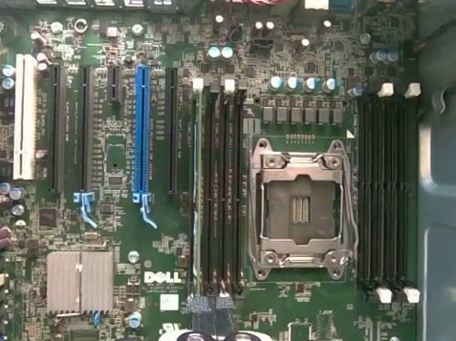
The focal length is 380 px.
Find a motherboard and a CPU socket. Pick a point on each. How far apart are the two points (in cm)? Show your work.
Motherboard: at (222, 150), depth ~ 27.7 cm
CPU socket: at (295, 188), depth ~ 27.9 cm
Gap across the image ~ 6.2 cm
Depth gap = 27.9 - 27.7 = 0.2 cm
Straight-line distance = sqrt(gap across the image**2 + depth gap**2) = sqrt(6.2**2 + 0.2**2) = 6.2 cm
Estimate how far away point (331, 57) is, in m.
0.286
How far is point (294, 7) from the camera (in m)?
0.268
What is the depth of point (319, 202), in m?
0.280
